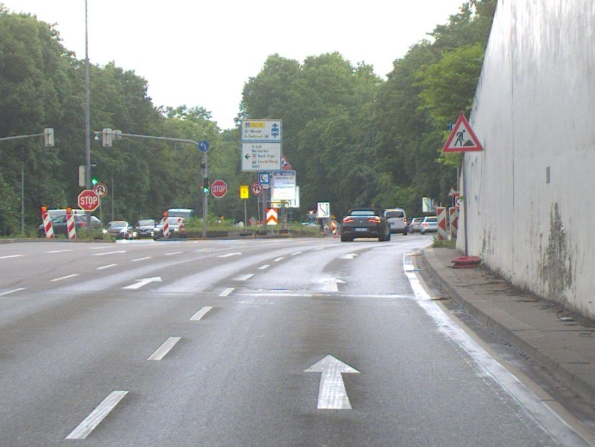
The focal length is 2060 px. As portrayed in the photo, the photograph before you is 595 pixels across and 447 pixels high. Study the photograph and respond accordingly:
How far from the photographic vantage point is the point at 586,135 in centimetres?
2413

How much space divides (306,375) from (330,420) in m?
3.19

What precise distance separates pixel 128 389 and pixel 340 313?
10240mm

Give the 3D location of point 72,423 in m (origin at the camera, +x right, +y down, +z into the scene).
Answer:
(-1.45, 1.27, 13.25)

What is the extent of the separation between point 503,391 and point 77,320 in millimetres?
8138

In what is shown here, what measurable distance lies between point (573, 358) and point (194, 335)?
4880 mm

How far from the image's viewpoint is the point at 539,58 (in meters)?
30.2

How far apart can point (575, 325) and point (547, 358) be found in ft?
8.79

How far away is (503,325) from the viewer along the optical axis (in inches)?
921

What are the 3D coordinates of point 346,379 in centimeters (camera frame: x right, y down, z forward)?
(39, 123, 1638)

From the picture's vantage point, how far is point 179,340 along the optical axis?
20.1m

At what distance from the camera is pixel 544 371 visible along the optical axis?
1765cm

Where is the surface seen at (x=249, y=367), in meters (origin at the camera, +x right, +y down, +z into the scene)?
(-0.40, 1.20, 17.31)

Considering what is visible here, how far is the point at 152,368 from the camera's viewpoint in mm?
17063

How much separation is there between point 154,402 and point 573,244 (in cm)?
1171

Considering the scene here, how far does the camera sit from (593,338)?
1953 cm

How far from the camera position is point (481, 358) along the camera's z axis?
1901 cm

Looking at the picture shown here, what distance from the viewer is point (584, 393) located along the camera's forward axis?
1554 cm
